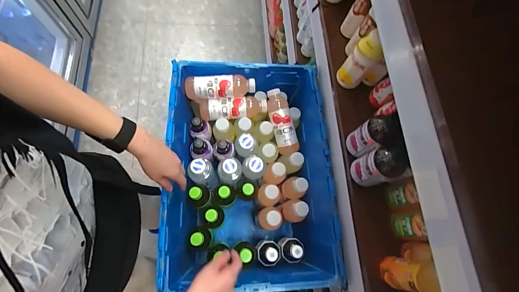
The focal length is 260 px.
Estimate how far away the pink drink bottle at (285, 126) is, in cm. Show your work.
Opposite edges: (272, 89), (290, 154)
Actual span ≈ 20.9 cm
Span in pixels = √((290 - 272)² + (154 - 89)²) = 67 px
Depth = focal length × actual span / span in pixels = 260 × 20.9 / 67 = 81.1 cm
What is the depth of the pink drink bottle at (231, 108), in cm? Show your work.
Opposite edges: (198, 108), (267, 108)
Actual span ≈ 21.2 cm
Span in pixels = 267 - 198 = 69 px
Depth = focal length × actual span / span in pixels = 260 × 21.2 / 69 = 79.9 cm
